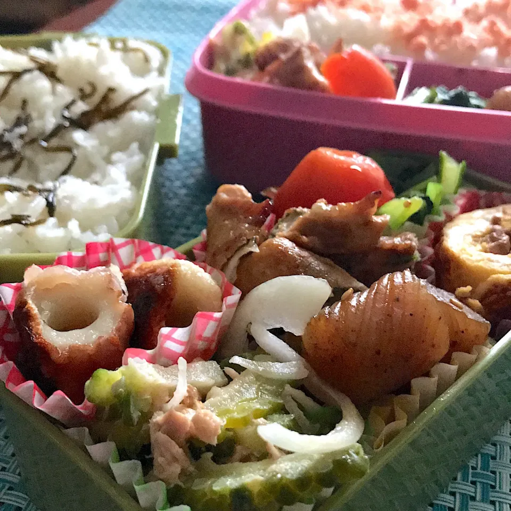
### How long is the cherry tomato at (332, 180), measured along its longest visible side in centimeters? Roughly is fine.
around 3 centimetres

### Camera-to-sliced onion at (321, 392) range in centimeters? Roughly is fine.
around 21 centimetres

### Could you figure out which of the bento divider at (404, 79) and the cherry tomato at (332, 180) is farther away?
the bento divider

